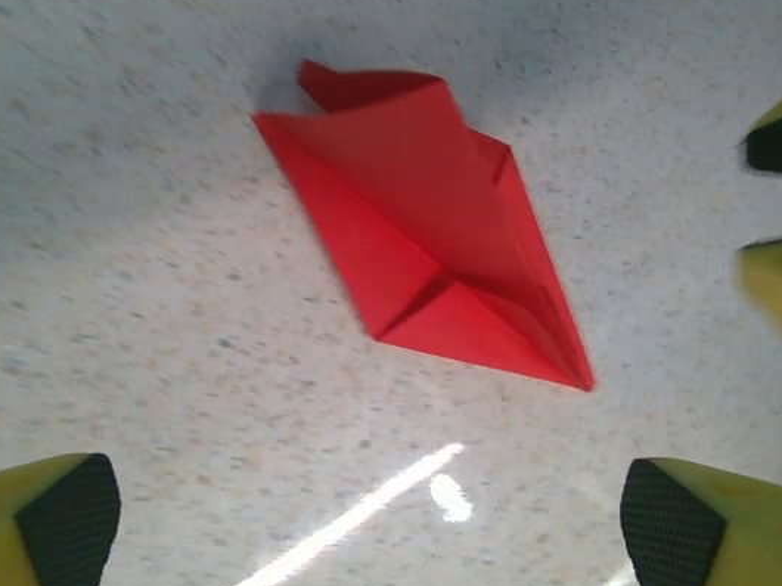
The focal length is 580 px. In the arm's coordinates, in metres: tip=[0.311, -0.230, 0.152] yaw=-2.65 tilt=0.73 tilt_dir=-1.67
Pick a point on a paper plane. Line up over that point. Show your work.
Paper plane: pixel (434, 231)
Spot straight below the gripper: (203, 401)
Gap right in the picture ~ 0.087 m
Gap up in the picture ~ 0.069 m
Picture right, in the arm's axes = (cos(yaw), sin(yaw)) = (cos(-2.65), sin(-2.65)) = (-0.882, -0.472)
Picture up, in the arm's axes = (-sin(yaw), cos(yaw)) = (0.472, -0.882)
Move = gap right * picture right + gap up * picture up = 0.087 * (-0.882, -0.472) + 0.069 * (0.472, -0.882) = (-0.044, -0.102) m
Goal = tip + move = (0.311, -0.230) + (-0.044, -0.102) = (0.267, -0.332) m
Distance to move = sqrt((-0.044)**2 + (-0.102)**2) = 0.111 m
Lined up before the move (within 0.02 m)? 0.111 >= 0.02, so no
